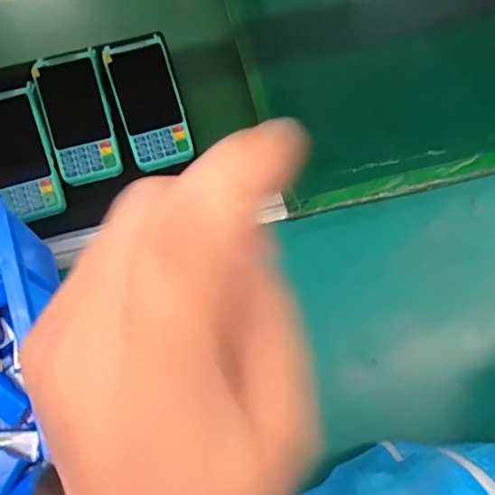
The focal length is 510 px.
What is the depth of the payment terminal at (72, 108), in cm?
62.5
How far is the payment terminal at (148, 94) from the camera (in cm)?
62.1
